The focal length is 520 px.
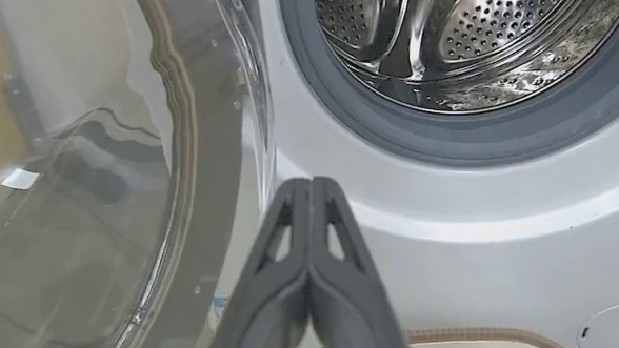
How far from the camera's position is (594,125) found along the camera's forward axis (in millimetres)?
451

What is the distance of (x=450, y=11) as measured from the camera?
2.512 ft

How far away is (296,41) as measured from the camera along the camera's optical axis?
0.437m

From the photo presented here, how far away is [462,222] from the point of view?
52.3 cm

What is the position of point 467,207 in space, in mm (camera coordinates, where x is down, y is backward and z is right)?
(34, -513, 157)

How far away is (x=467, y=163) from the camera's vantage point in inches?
19.22

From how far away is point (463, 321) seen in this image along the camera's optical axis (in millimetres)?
585

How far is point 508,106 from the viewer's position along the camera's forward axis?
0.491 m

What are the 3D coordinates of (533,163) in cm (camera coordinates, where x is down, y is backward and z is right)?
(-0.9, -48.0, 20.9)

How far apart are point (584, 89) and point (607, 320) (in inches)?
10.93

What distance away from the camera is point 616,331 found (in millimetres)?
574

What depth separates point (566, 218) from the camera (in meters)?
0.497

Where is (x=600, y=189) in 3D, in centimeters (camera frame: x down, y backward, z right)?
(1.6, -48.4, 27.7)
